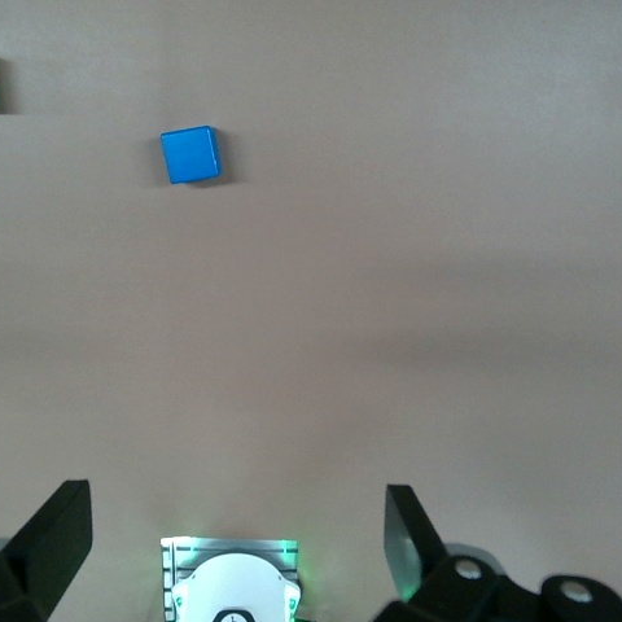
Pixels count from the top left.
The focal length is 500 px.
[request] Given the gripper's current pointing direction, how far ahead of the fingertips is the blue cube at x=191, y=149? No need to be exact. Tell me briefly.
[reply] Around 36 cm to go.
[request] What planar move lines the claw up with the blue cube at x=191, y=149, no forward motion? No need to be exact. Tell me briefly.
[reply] 7 cm to the left and 18 cm up, roughly.
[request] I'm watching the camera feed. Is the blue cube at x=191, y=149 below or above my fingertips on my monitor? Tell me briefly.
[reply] In the picture, the blue cube at x=191, y=149 is above the fingertips.
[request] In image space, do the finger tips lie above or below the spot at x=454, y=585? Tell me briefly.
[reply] The finger tips appear above the spot at x=454, y=585 in the picture.
